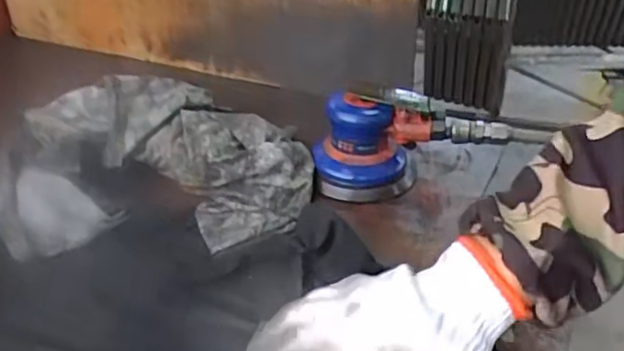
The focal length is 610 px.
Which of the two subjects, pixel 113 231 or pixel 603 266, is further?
pixel 113 231

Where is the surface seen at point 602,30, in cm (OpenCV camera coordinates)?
(97.7, -48.7, 205.9)

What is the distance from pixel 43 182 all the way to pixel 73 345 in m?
0.17

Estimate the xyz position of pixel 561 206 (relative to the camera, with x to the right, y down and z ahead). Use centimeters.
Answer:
(14.3, 1.8, 35.0)

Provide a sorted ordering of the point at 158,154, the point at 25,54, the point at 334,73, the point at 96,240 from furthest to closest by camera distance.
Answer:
the point at 25,54, the point at 334,73, the point at 158,154, the point at 96,240

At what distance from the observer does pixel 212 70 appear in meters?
0.86

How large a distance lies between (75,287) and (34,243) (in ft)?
0.20

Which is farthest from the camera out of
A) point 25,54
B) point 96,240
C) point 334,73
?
point 25,54

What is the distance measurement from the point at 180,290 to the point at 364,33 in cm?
39.5

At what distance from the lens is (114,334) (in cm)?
46.3

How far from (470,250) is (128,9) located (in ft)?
2.15

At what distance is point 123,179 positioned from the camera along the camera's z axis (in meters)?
0.59

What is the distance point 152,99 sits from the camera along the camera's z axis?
0.67 metres

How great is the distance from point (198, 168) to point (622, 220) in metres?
0.35

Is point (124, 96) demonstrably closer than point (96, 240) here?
No

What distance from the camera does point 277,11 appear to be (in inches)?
30.00

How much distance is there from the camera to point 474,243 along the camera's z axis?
15.31 inches

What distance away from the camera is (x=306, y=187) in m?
0.59

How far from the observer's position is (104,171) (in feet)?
1.93

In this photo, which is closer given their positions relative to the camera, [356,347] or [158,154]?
[356,347]

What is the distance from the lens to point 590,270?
0.36 m

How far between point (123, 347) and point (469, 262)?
0.26 metres

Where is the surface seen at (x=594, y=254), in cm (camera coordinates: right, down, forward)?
(16.4, 4.6, 35.5)
